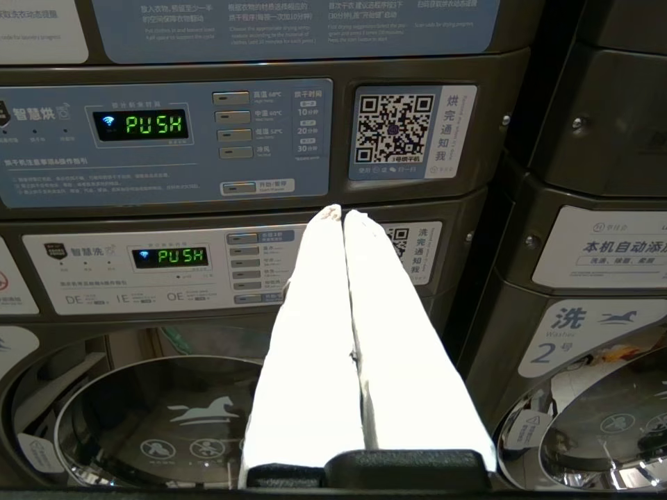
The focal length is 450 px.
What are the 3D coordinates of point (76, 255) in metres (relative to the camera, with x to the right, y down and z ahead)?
(-0.246, 0.005, 0.417)

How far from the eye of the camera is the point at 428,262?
0.498 m

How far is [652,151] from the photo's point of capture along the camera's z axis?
0.432 m

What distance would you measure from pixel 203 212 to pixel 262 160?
0.076 meters

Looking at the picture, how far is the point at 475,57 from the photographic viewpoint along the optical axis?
36.5 cm

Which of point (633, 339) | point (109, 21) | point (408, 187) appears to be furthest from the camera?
point (633, 339)

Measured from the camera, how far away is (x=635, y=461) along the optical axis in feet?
2.799

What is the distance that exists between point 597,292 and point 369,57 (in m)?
0.391

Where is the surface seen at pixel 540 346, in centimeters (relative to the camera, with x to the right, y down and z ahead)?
(26.4, 12.5, 60.3)

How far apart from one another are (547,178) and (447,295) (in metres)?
0.167

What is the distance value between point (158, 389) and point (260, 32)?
472mm

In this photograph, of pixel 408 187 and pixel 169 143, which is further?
pixel 408 187

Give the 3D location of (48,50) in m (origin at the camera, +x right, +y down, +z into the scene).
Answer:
(-0.200, -0.140, 0.305)

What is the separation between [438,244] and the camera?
19.05 inches

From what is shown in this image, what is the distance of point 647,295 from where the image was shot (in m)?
0.556

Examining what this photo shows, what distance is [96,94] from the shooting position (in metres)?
0.327

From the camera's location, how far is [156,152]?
361mm

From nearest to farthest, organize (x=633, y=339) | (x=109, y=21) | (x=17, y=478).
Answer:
(x=109, y=21) → (x=633, y=339) → (x=17, y=478)

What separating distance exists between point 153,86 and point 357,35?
15.5 cm

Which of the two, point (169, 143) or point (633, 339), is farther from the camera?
point (633, 339)

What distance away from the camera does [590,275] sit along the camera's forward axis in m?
0.527

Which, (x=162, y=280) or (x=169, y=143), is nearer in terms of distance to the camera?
(x=169, y=143)

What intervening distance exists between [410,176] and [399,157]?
2.4cm
